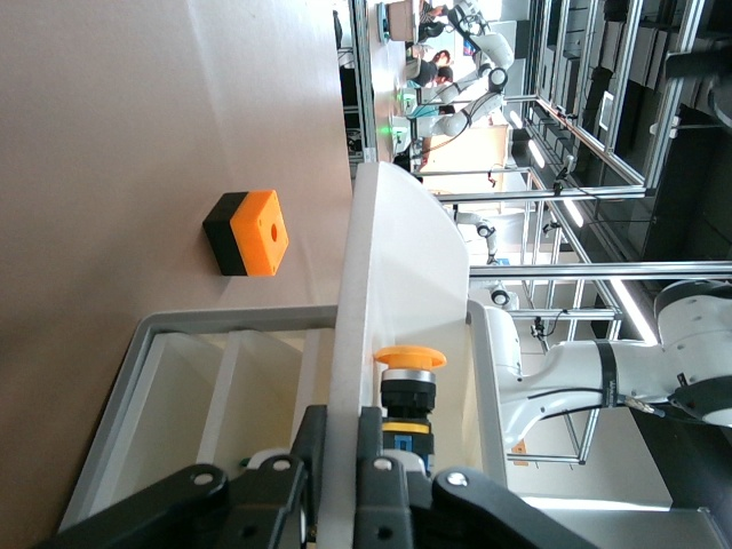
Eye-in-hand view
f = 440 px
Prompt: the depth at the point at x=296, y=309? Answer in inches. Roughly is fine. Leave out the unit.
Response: 14

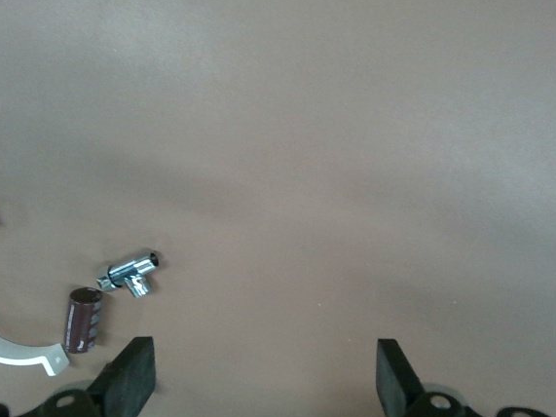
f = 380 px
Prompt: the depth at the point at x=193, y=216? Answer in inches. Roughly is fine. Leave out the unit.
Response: 14

